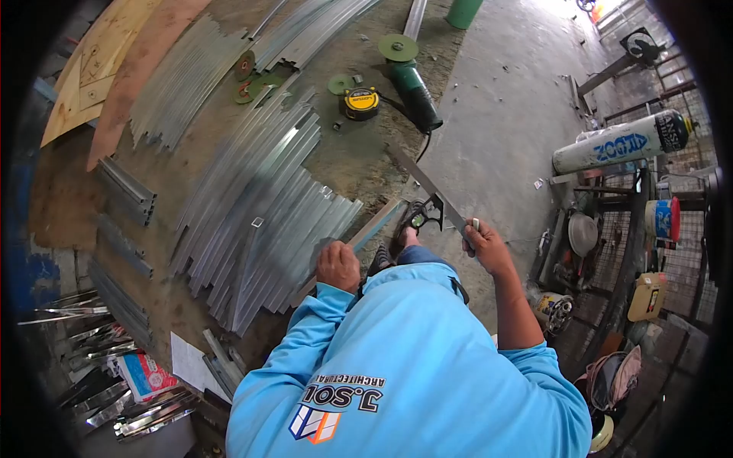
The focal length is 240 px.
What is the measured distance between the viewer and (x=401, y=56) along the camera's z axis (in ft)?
1.54

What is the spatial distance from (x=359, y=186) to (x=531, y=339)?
1.668 ft

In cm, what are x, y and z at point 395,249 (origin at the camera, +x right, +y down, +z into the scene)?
(15.5, 11.8, 125.2)

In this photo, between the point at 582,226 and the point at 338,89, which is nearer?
the point at 338,89

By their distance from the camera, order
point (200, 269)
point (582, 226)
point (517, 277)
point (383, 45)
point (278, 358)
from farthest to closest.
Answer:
point (582, 226) > point (200, 269) > point (383, 45) > point (517, 277) > point (278, 358)

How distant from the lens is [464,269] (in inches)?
53.18

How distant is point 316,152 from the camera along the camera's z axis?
0.55m

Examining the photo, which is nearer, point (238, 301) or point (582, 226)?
point (238, 301)

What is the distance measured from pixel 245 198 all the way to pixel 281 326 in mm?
334

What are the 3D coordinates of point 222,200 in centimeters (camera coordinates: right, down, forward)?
(-36.1, -6.8, 51.0)

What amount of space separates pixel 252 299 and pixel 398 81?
0.68m

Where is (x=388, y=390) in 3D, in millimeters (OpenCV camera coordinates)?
(23, 169, 200)

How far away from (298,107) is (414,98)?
0.29 meters

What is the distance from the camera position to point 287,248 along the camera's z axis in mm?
532

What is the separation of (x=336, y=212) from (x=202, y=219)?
0.37 metres

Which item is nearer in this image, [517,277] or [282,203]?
[517,277]

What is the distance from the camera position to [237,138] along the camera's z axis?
51.8 centimetres

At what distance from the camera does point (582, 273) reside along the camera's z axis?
107.0cm

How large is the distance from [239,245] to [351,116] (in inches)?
16.54

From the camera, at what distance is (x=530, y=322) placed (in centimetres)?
34.0

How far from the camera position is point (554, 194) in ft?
4.24

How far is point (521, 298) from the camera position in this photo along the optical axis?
1.196ft

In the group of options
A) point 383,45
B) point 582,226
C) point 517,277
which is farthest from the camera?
point 582,226
